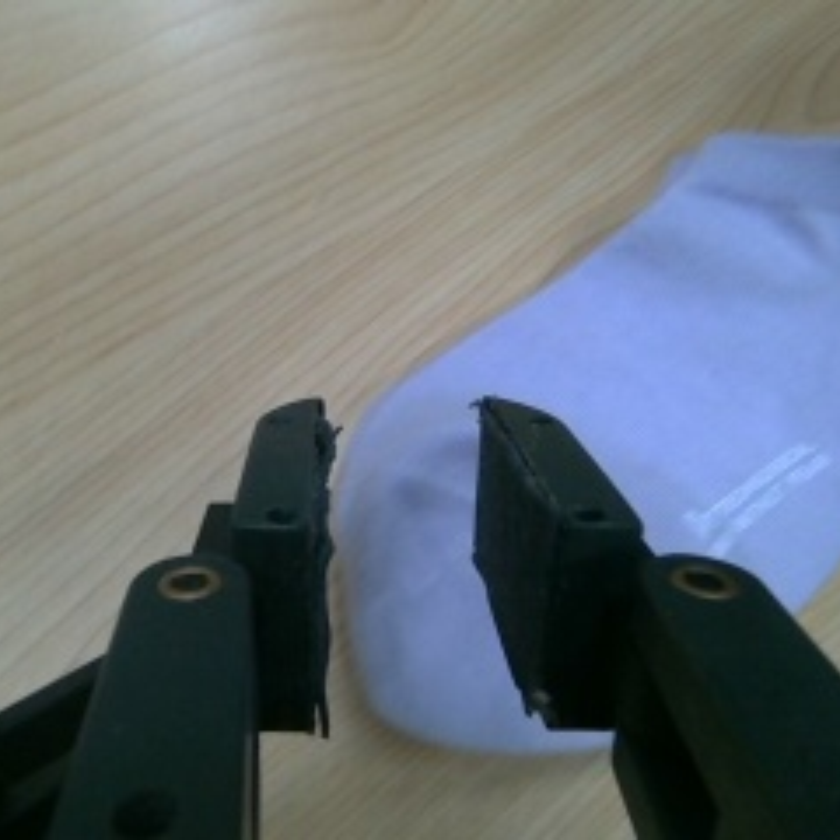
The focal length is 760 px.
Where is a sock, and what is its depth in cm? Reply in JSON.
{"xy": [803, 334], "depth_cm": 17.4}
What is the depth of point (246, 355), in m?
0.163
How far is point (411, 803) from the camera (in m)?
0.128
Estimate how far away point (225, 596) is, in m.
0.069
